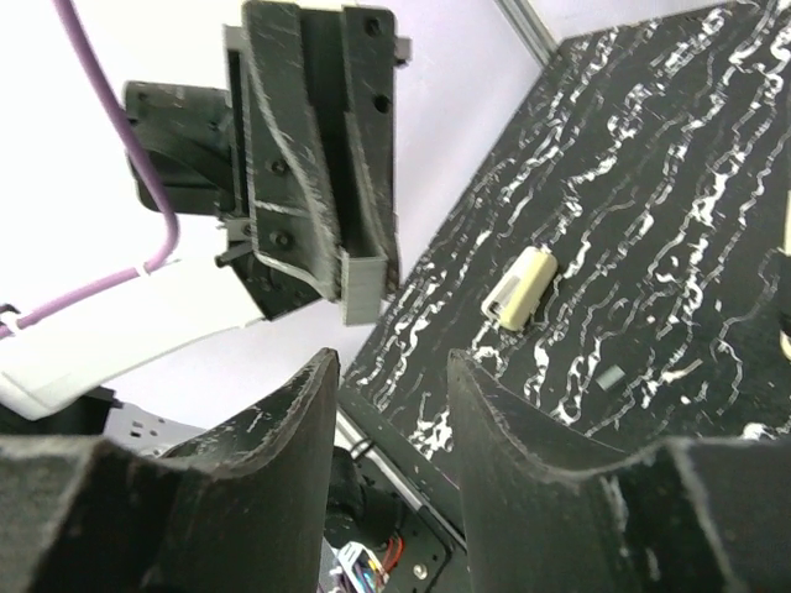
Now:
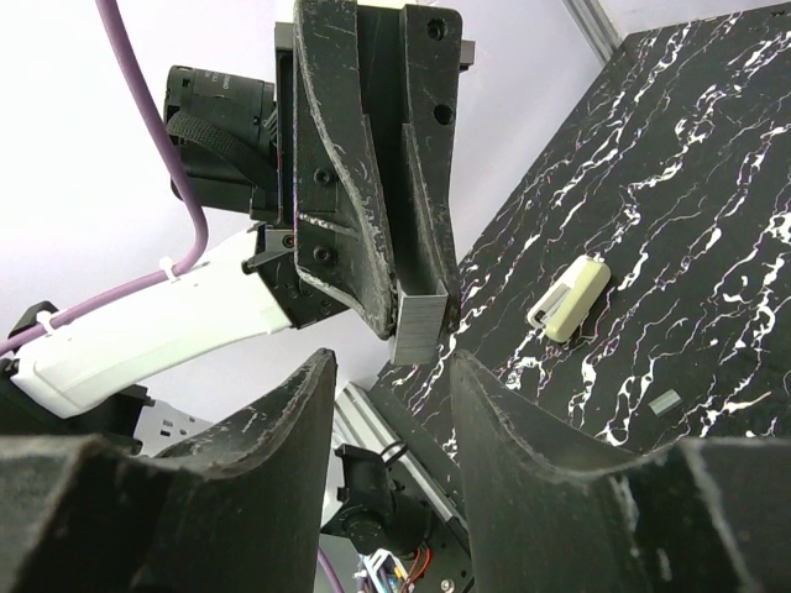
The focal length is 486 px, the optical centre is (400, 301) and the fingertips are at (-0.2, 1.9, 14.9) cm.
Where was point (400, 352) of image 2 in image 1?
[350, 314]
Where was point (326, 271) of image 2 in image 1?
[285, 253]
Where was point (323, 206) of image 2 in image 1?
[277, 194]
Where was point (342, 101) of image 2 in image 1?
[288, 95]
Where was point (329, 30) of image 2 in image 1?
[273, 31]
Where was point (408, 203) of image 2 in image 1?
[351, 183]
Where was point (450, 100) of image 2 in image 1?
[387, 90]
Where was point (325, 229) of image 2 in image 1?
[280, 213]
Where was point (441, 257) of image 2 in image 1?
[382, 227]
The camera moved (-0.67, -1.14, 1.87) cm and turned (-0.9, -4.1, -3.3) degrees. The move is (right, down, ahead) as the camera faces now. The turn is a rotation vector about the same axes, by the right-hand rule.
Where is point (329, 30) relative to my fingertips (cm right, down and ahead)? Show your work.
Match in image 1: (273, 31)
Lens distortion: small, but the shift is too small to rely on once the turn is undone
Estimated depth ≈ 16.2 cm
Right of the camera ≈ -2.4 cm
Down from the camera ≈ -9.2 cm
Offset = (right, down, depth) - fingertips = (-2.4, -9.2, 16.2) - (-0.2, 1.9, 14.9) = (-2.2, -11.1, 1.3) cm
Between the fingers? no
